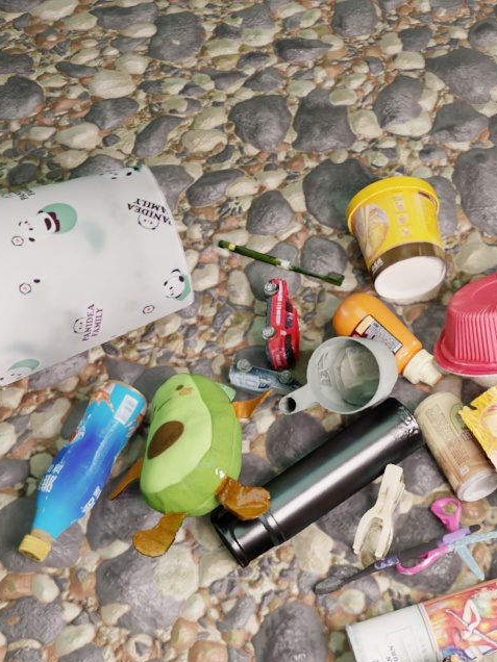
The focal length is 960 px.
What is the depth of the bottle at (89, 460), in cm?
108.0
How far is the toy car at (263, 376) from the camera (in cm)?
114.0
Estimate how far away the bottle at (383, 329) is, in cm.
114.4
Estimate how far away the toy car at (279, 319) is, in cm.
118.0
